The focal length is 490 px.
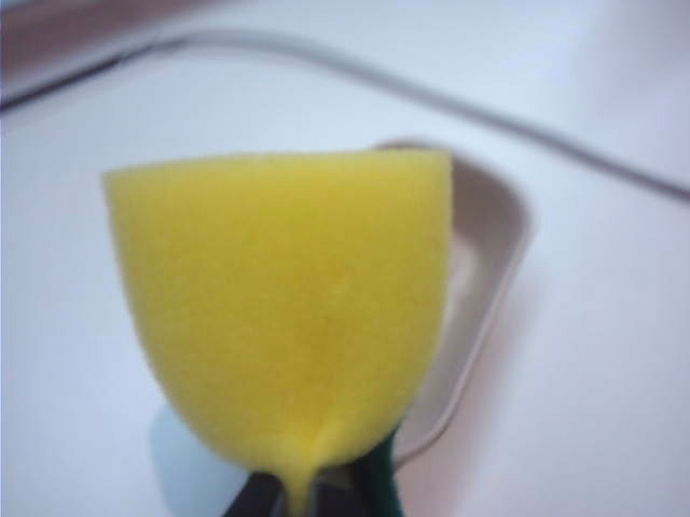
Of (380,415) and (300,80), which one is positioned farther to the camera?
(300,80)

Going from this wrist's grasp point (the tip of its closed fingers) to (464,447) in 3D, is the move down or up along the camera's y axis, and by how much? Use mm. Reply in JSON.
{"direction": "down", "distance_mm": 58}

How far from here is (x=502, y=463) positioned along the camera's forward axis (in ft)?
0.813

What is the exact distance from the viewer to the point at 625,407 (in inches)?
10.57

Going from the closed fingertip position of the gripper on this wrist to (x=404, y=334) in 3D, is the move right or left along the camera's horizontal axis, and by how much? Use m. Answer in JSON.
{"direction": "right", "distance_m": 0.020}

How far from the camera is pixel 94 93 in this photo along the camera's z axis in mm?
376

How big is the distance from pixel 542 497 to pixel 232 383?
0.208 m

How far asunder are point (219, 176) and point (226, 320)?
0.100 feet

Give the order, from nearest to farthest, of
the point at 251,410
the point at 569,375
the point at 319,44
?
the point at 251,410, the point at 569,375, the point at 319,44

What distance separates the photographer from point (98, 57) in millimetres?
399

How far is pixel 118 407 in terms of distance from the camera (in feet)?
0.820

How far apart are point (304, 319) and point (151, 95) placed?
34.7cm

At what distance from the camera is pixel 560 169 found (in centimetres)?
36.6

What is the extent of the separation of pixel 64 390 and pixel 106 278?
0.068 metres

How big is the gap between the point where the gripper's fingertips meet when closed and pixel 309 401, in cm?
1.1

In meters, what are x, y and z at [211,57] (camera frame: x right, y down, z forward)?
(-0.119, -0.169, 0.410)

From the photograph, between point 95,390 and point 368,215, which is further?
point 95,390

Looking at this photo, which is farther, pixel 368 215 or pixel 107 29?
pixel 107 29

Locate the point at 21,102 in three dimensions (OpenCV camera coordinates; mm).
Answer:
(-248, -117, 365)

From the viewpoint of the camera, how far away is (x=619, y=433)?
0.261 m

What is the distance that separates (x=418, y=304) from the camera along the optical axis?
10.7 centimetres

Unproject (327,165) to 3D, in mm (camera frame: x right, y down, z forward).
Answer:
(-6, -20, 104)

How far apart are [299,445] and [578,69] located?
0.451m

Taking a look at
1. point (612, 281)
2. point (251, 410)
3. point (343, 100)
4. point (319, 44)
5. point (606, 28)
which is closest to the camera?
point (251, 410)

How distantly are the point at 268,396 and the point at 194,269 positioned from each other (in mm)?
30

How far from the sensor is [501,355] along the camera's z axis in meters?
0.280

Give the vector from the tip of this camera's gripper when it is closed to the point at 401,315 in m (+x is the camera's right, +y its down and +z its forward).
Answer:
(0.019, -0.026, 0.009)
